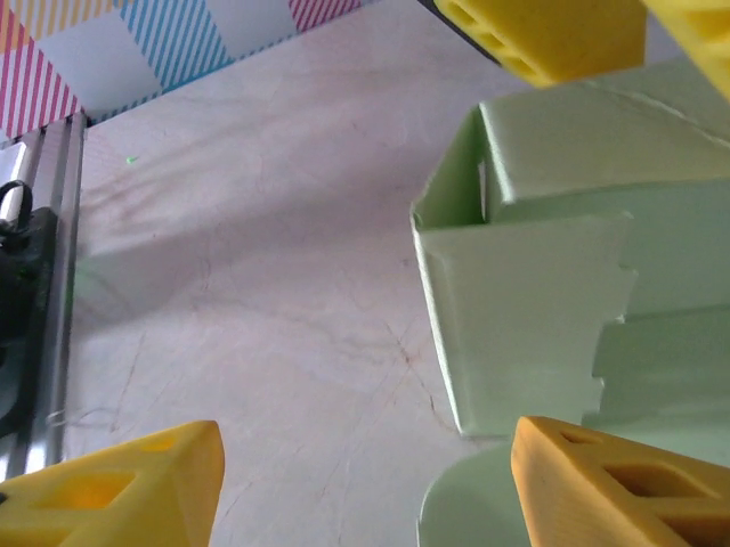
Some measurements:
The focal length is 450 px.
From the wrist cam's viewpoint, getting the tool on the paper box at (536, 309) means going up.
Relative to the gripper, the paper box at (536, 309) is on the right.
